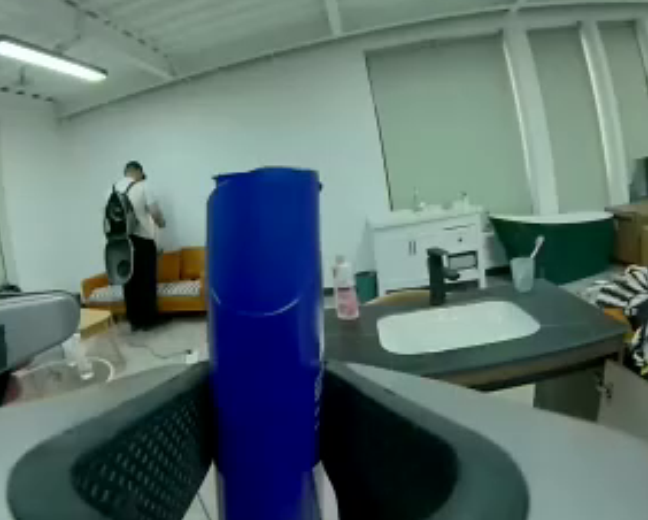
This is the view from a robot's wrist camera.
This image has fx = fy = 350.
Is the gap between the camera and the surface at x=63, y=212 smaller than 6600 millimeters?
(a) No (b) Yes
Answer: (b) Yes
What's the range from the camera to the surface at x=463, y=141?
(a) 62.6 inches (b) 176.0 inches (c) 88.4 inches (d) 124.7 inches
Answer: (d) 124.7 inches
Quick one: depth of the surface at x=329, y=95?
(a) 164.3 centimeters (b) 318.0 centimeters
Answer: (b) 318.0 centimeters
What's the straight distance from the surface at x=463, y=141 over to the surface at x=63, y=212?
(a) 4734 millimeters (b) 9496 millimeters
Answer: (a) 4734 millimeters
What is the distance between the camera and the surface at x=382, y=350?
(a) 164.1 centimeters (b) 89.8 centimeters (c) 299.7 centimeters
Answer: (b) 89.8 centimeters
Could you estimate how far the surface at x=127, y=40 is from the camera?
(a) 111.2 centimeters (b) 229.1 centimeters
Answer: (b) 229.1 centimeters
